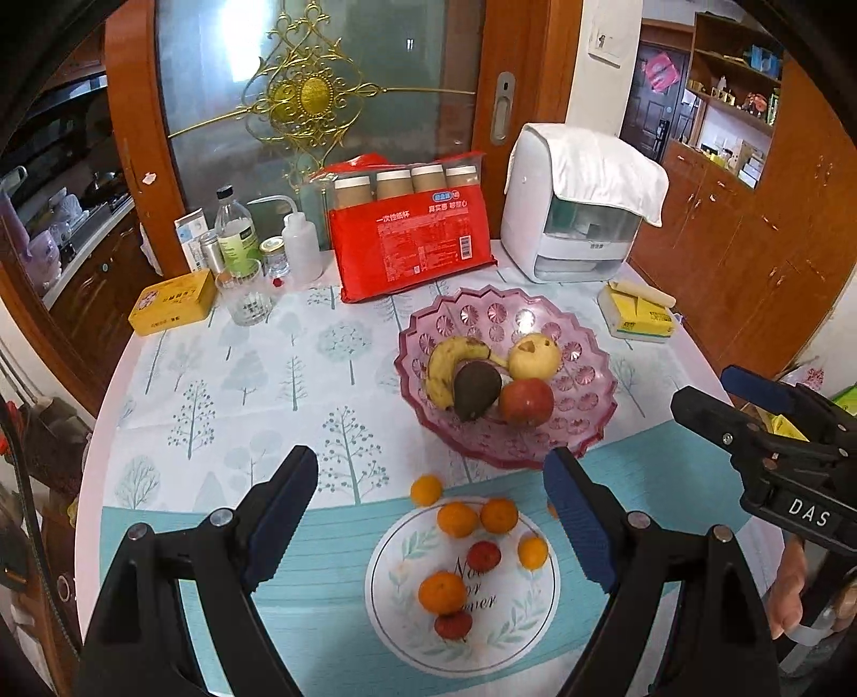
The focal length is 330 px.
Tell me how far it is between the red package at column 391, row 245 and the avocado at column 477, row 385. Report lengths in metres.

0.261 m

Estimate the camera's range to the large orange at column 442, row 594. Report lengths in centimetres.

Somewhere near 24.6 cm.

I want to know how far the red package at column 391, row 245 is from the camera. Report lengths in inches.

The camera is 19.2 in from the red package at column 391, row 245.

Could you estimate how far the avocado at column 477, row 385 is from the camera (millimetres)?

I'd estimate 375 mm.

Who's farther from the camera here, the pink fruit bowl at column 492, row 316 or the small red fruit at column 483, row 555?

The pink fruit bowl is the farther one.

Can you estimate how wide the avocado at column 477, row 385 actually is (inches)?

My estimate is 2.8 in.

